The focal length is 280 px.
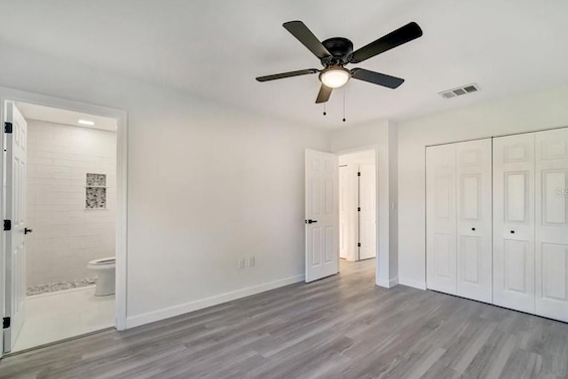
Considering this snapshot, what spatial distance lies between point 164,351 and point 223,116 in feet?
8.61

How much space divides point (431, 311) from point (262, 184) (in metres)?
2.63

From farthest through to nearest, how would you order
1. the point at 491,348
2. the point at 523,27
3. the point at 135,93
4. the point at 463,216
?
the point at 463,216 > the point at 135,93 > the point at 491,348 > the point at 523,27

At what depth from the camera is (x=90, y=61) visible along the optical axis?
2.56 metres

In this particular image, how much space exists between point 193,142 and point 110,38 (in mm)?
1308

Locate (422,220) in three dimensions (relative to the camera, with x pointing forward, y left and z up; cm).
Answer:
(412, -204, -46)

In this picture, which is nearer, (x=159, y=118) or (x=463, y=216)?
(x=159, y=118)

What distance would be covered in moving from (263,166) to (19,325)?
3.11 m

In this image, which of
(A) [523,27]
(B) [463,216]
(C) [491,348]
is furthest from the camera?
(B) [463,216]

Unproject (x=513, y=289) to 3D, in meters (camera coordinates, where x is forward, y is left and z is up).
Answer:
(3.31, -2.71, -1.18)

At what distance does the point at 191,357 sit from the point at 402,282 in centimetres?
326

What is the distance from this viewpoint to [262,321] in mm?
2982

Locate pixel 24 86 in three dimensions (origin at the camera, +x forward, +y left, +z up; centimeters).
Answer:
(239, 219, 86)

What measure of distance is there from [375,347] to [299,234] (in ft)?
7.23

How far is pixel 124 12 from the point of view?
1.90 meters

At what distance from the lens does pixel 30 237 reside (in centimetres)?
398

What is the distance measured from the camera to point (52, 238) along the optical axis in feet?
13.5

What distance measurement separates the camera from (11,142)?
7.84 ft

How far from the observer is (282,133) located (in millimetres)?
4299

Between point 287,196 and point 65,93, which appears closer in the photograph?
point 65,93

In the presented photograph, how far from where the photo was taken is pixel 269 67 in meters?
2.64

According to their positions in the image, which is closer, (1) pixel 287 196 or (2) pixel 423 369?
(2) pixel 423 369

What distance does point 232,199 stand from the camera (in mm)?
3670
